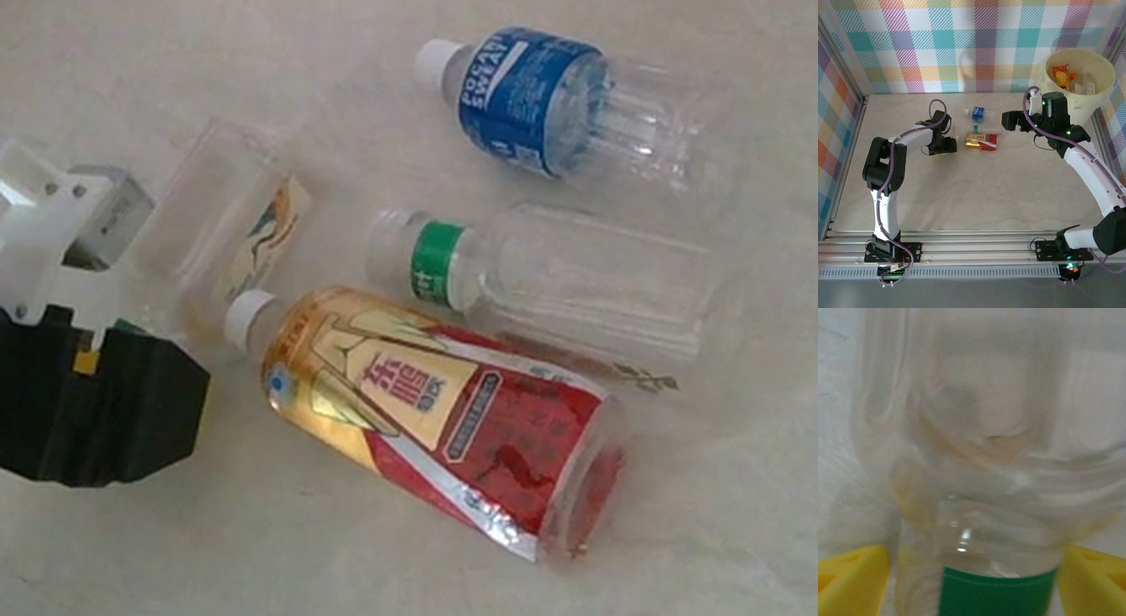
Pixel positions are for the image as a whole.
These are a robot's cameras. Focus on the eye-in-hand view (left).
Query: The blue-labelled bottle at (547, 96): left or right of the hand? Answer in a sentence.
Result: Pretty sure it's right.
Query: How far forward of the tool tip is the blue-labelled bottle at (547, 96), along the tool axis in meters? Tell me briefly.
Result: Approx. 0.303 metres.
